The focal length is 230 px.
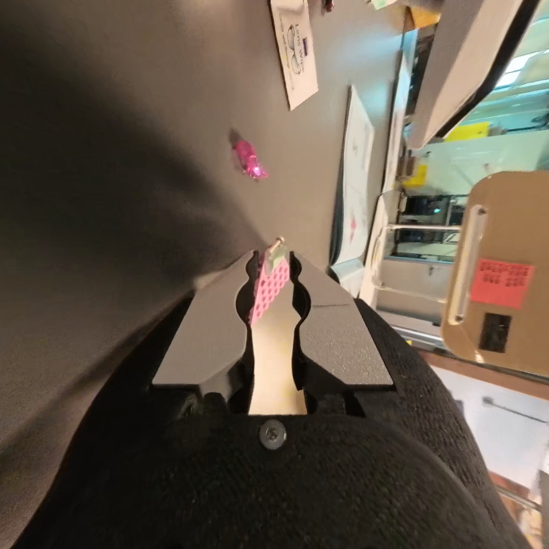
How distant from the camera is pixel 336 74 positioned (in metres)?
0.216

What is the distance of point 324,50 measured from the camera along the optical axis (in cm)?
19.1

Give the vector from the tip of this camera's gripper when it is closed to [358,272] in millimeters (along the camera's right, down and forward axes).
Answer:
(129, 10, 201)

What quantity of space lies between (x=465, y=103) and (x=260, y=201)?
0.110 m

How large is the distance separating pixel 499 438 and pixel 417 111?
6.216m

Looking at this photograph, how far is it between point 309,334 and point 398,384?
0.094 feet

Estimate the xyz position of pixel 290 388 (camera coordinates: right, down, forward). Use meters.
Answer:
(0.016, 0.120, 0.244)

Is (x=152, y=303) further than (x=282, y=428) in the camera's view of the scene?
Yes

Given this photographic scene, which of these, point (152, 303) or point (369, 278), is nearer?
point (152, 303)

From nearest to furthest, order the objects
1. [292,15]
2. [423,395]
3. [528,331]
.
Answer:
[423,395] → [292,15] → [528,331]

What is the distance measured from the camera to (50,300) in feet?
0.240

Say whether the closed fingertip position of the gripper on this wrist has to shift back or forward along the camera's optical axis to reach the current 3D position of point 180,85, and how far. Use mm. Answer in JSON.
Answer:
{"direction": "back", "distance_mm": 57}

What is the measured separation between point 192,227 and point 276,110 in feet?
0.333

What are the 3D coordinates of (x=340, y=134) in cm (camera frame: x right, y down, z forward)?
(7.1, -15.1, 24.8)

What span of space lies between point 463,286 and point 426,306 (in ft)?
13.047

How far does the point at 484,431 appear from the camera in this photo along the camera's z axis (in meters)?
4.096

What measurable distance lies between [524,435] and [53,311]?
6.197 meters

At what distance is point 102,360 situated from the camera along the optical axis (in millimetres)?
88

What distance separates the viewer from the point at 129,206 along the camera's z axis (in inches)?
3.44

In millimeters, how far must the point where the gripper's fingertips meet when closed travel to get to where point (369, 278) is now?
416

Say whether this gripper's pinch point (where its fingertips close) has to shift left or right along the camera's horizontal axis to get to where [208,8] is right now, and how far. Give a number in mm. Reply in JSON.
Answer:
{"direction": "left", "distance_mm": 29}

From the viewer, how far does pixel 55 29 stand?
0.211 ft

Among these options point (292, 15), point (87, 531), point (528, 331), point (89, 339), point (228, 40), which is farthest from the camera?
point (528, 331)

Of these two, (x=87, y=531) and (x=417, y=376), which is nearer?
(x=87, y=531)

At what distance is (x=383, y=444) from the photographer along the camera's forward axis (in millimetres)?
48

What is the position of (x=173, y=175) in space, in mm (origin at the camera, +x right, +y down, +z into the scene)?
(-44, -43, 100)

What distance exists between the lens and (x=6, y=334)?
0.066 meters
